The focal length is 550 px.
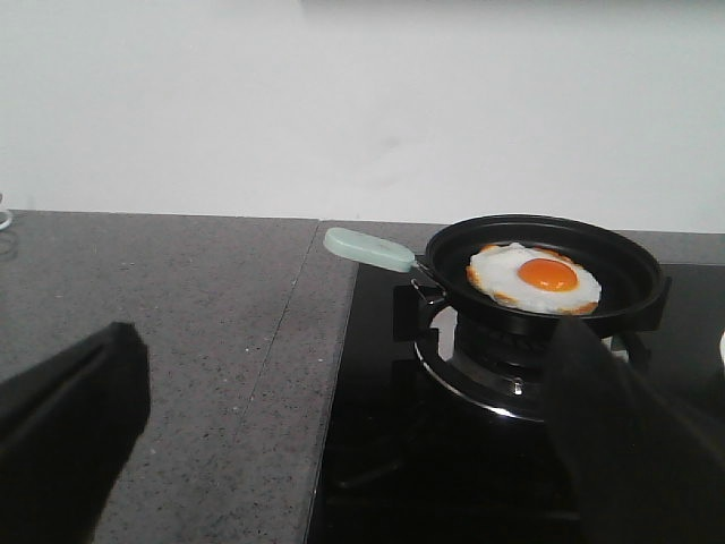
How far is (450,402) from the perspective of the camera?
0.396 metres

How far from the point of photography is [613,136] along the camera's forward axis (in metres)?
0.643

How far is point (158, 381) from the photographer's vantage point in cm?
42.3

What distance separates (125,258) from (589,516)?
604mm

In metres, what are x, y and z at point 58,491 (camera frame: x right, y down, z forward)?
(-0.039, 0.031, 0.071)

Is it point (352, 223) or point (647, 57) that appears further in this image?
point (352, 223)

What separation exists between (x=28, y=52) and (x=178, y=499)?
22.27 inches

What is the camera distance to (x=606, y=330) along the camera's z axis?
347 mm

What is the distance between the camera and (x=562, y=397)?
95 mm

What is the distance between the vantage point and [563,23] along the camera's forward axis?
1.945 feet

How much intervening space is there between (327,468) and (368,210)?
0.411m

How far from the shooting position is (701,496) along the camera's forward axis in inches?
2.58

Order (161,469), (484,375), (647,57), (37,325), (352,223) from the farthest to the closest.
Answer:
(352,223) > (647,57) > (37,325) > (484,375) > (161,469)

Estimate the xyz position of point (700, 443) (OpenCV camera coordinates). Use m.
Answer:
(0.040, 0.024, 0.067)

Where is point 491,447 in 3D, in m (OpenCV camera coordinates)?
(0.082, 0.129, 0.360)

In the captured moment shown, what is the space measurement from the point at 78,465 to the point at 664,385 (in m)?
0.437

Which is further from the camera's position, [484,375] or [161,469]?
[484,375]

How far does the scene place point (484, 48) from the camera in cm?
61.1

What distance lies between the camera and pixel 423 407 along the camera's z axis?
0.393 m

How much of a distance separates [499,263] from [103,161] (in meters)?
0.523

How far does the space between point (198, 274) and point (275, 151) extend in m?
0.190

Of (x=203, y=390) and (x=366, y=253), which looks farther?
(x=203, y=390)

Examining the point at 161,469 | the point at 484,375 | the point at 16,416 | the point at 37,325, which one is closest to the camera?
the point at 16,416
